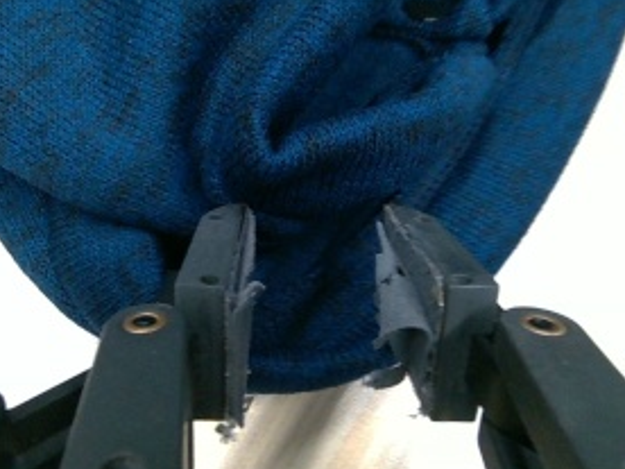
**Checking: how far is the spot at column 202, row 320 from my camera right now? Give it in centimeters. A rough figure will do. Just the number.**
7

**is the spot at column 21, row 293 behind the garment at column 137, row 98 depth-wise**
Yes

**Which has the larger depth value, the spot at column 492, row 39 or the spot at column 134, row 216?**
spot at column 492, row 39

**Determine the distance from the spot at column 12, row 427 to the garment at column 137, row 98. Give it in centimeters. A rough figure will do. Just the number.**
6

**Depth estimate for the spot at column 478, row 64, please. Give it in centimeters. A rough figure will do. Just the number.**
12

